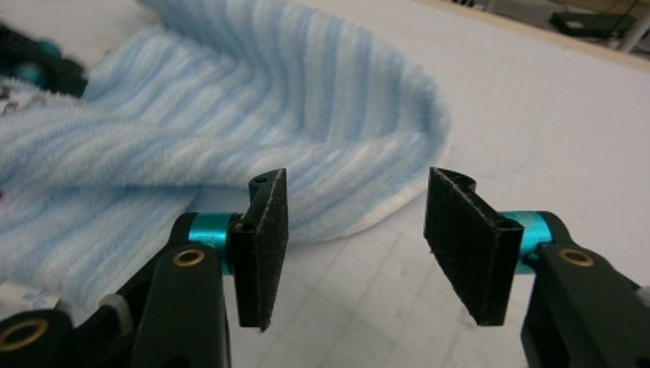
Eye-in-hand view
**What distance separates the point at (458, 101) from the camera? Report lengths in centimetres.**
24.0 centimetres

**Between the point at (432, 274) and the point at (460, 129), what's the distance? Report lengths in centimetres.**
10.8 centimetres

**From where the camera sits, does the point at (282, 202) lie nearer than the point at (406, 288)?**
yep

